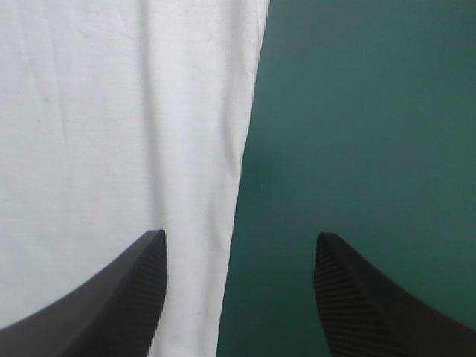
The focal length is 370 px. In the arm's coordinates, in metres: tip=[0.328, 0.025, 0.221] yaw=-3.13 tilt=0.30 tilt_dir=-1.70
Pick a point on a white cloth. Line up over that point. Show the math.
White cloth: pixel (126, 94)
Where the gripper would land: (230, 192)
Gap right in the picture ≈ -0.071 m
Gap up in the picture ≈ 0.068 m
Picture right, in the arm's axes = (cos(yaw), sin(yaw)) = (cos(-3.13), sin(-3.13)) = (-1.000, -0.012)
Picture up, in the arm's axes = (-sin(yaw), cos(yaw)) = (0.012, -1.000)
Move = gap right * picture right + gap up * picture up = -0.071 * (-1.000, -0.012) + 0.068 * (0.012, -1.000) = (0.072, -0.067) m
New position = tip + move = (0.328, 0.025) + (0.072, -0.067) = (0.400, -0.042) m
Distance to move = sqrt(0.072^2 + (-0.067)^2) = 0.098 m
Lined up to begin with (within 0.02 m)? 0.098 >= 0.02, so no
